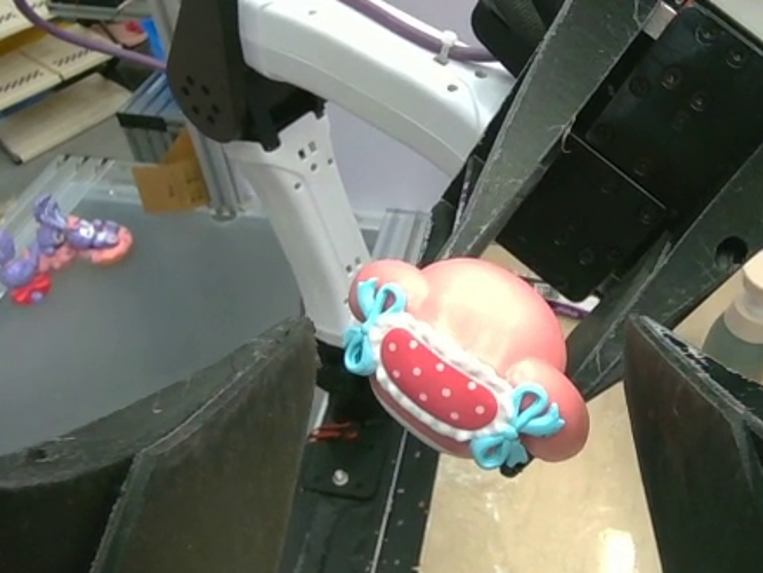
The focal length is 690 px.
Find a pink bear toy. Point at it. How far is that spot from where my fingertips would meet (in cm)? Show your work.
Where the fingertips would meet: pixel (466, 329), depth ≈ 14.9 cm
Pink bear toy: pixel (456, 344), depth ≈ 12.8 cm
Ahead = object depth - fingertip depth = 12.8 - 14.9 = -2.1 cm
Right of the fingertips ≈ -0.2 cm
Down from the fingertips ≈ 0.0 cm
Straight-line distance = sqrt(ahead^2 + right^2 + down^2) = sqrt((-2.1)^2 + (-0.2)^2 + 0.0^2) = 2.1 cm
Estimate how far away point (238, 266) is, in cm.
83.4
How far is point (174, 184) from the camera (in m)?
0.878
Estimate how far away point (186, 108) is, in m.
0.446
